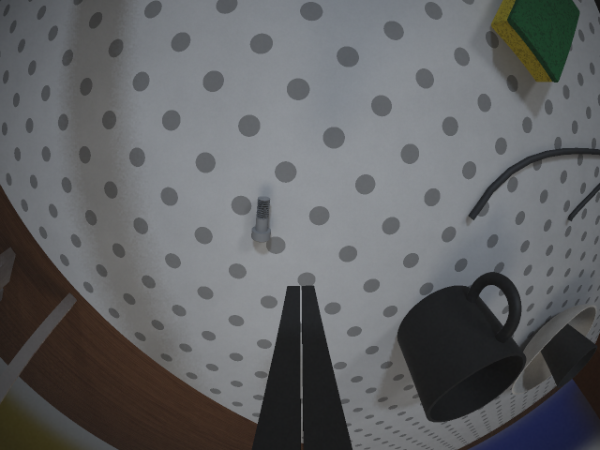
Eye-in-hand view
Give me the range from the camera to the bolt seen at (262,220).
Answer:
0.162 m from the camera.
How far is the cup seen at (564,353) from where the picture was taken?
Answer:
Somewhere near 0.196 m.
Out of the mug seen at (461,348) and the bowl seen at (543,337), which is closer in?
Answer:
Closer: the mug
